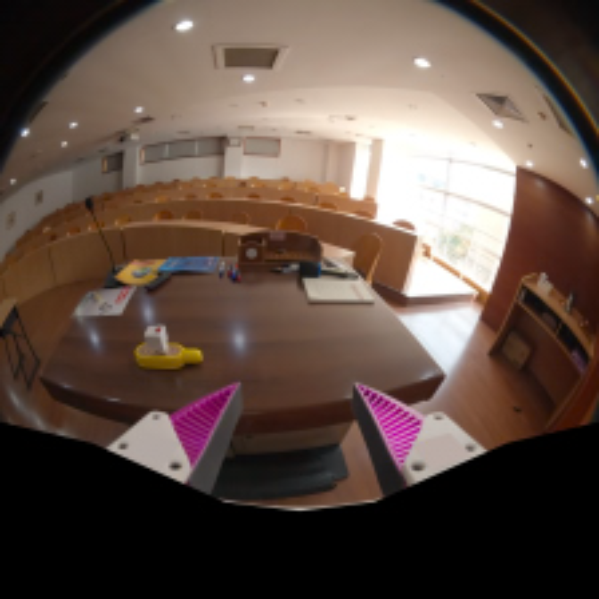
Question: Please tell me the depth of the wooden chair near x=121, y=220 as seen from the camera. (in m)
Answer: 3.208 m.

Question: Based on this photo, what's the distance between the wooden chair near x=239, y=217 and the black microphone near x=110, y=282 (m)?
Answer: 2.477 m.

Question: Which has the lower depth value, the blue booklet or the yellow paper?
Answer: The yellow paper.

